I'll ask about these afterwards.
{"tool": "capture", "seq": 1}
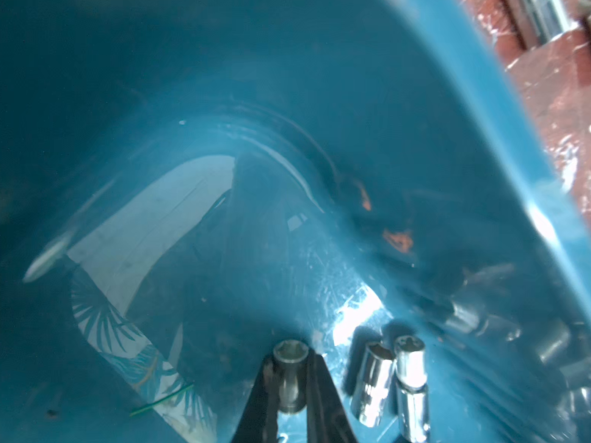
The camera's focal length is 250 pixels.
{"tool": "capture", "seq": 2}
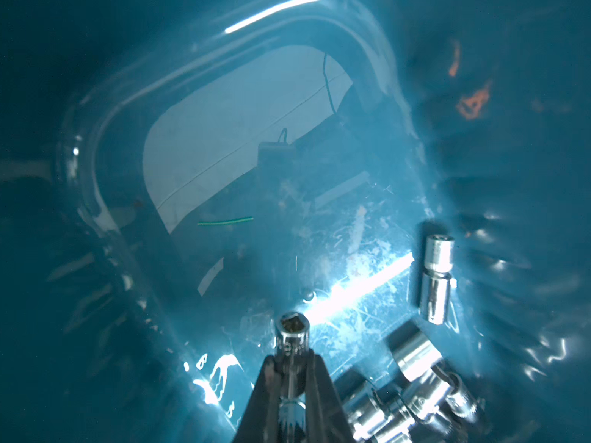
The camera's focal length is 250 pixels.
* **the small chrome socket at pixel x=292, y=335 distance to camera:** 3.4 in.
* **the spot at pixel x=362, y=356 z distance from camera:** 5.1 in.
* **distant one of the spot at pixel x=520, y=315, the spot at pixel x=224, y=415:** The spot at pixel x=224, y=415.
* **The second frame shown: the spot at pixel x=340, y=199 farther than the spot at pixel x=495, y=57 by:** 1.7 in.
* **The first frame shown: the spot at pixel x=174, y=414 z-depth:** 3.7 in.
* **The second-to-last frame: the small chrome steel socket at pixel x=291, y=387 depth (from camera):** 3.5 in.
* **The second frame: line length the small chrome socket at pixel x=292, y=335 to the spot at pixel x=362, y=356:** 2.5 in.
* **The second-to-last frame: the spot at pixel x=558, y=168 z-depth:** 4.3 in.
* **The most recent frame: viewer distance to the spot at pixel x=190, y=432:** 4.6 in.
